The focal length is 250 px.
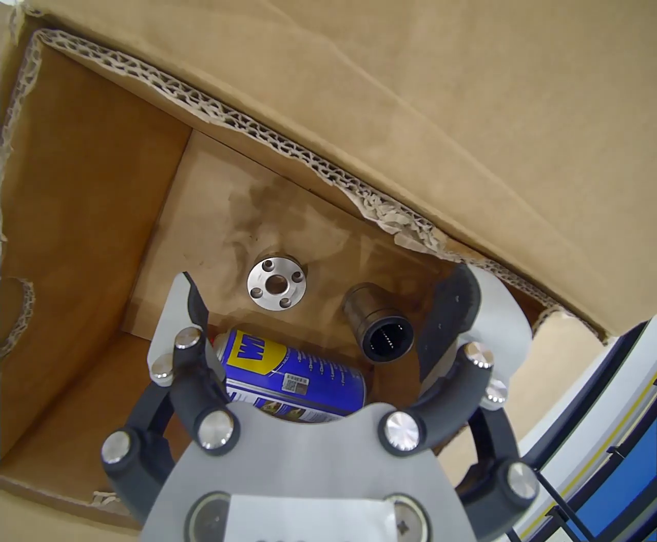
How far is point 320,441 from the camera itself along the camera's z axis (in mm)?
53
